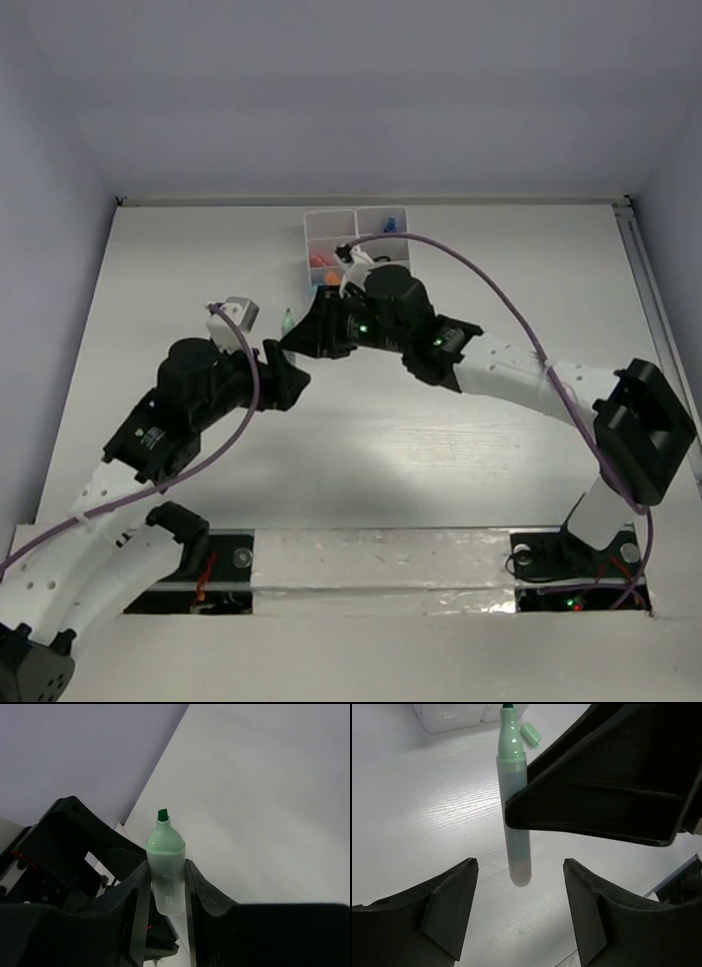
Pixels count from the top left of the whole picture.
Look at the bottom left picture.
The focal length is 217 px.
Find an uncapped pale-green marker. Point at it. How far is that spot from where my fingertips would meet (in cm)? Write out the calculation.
Where the fingertips would meet: pixel (168, 865), depth ≈ 14.9 cm
Uncapped pale-green marker: pixel (165, 852), depth ≈ 12.4 cm
Forward = object depth − fingertip depth = 12.4 − 14.9 = -2.5 cm
Right of the fingertips ≈ -0.1 cm
Down from the fingertips ≈ -1.1 cm
Distance = √(forward² + right² + down²) = √((-2.5)² + (-0.1)² + (-1.1)²) = 2.7 cm
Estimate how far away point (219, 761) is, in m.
0.409
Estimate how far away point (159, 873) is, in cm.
13.7
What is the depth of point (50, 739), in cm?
44.5
